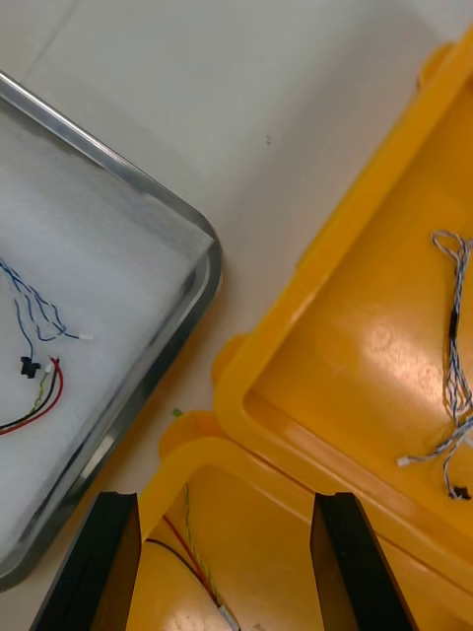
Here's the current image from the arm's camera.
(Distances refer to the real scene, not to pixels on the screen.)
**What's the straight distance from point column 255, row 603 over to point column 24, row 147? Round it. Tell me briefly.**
They're about 13 inches apart.

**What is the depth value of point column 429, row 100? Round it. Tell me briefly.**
Somewhere near 8 inches.

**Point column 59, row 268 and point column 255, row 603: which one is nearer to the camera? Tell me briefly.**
point column 59, row 268

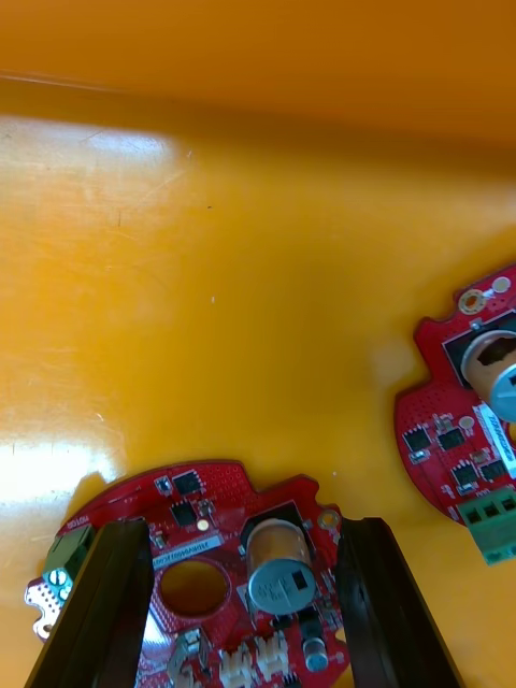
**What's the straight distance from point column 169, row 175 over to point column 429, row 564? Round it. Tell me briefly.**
They're about 5 inches apart.

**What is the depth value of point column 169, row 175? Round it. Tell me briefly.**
Somewhere near 3 inches.

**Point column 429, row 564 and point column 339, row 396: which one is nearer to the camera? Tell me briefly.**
point column 339, row 396

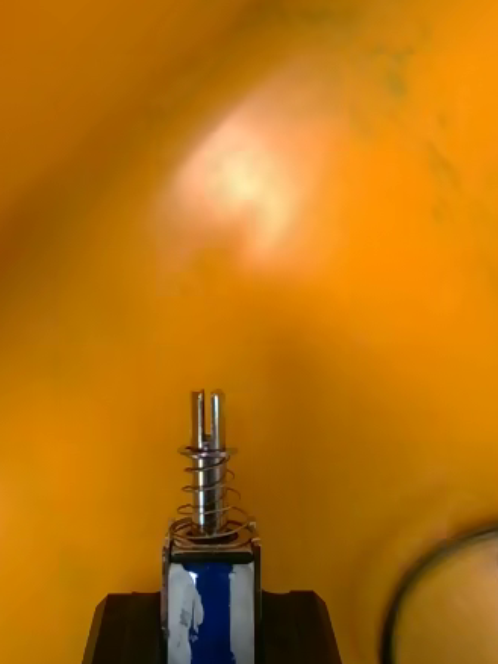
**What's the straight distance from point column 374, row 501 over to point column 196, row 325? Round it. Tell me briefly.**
They're about 2 inches apart.

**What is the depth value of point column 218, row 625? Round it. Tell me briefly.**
Somewhere near 3 inches.

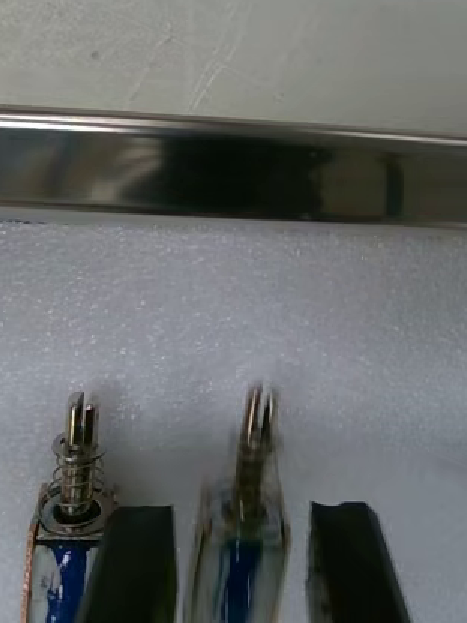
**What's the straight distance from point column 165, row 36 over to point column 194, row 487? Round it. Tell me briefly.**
They're about 3 inches apart.

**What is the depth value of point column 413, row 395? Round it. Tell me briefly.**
Somewhere near 5 inches.

